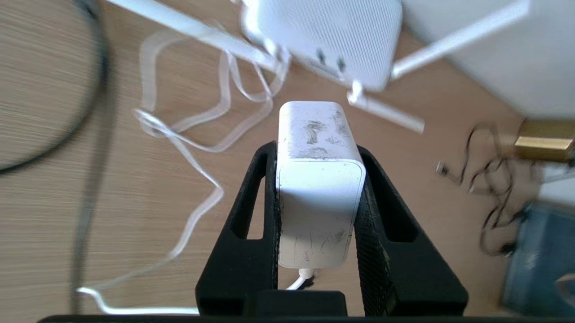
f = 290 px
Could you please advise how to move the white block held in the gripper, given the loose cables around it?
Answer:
Please lift it slowly and keep its path clear of the loose cables so that nothing snags or gets pulled.
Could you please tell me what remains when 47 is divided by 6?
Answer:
A remainder of 5
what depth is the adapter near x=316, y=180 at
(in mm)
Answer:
The camera is 96 millimetres from the adapter near x=316, y=180.
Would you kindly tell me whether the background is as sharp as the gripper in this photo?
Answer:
No, the gripper looks fairly sharp, while much of the background is blurry.
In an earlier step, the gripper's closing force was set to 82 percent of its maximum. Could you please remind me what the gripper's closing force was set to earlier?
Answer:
It was set to 82 percent of its maximum.
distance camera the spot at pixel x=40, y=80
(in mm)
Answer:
The depth is 223 millimetres.
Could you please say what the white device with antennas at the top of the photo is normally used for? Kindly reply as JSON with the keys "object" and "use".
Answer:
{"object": "wireless router", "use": "providing a Wi-Fi network connection"}
